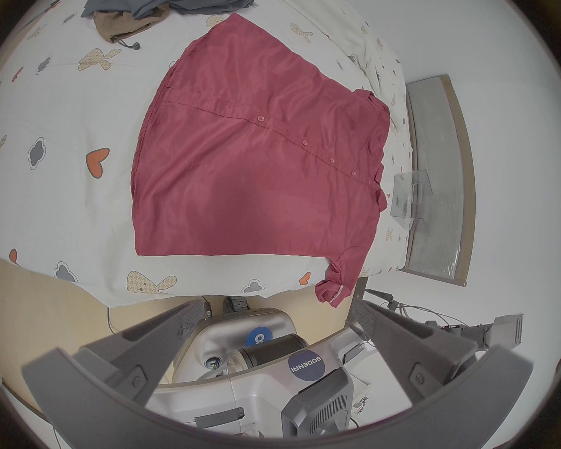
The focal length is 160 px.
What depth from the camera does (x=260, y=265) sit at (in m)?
0.29

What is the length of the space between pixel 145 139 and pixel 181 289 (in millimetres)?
231

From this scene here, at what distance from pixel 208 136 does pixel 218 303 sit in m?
0.59

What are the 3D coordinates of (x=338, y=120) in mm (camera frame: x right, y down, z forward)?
(148, -260, 347)

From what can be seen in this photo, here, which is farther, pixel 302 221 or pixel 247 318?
pixel 247 318

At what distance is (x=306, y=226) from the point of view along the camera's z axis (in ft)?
1.09

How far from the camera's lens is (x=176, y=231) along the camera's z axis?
200 mm

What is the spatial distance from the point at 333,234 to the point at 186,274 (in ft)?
1.06

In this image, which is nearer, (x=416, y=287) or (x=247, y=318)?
(x=247, y=318)

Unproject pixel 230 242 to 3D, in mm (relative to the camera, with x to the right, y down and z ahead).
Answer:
(-79, 29, 247)

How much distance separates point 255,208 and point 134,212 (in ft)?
0.60

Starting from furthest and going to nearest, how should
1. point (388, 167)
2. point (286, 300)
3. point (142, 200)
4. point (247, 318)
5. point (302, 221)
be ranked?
point (286, 300)
point (388, 167)
point (247, 318)
point (302, 221)
point (142, 200)

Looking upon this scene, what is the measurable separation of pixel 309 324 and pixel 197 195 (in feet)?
3.57

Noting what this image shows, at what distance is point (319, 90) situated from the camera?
0.28 metres

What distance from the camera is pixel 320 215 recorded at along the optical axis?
1.157 feet

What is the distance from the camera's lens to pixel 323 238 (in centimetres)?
36.4

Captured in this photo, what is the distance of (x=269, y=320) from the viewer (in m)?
0.50

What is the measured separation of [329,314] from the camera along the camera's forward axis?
3.581ft

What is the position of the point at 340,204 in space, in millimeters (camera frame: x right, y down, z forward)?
(151, -50, 391)

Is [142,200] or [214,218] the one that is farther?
[214,218]

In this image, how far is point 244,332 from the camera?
0.43m

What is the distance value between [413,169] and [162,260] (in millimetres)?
1323

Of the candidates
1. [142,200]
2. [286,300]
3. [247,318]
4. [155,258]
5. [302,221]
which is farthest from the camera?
[286,300]
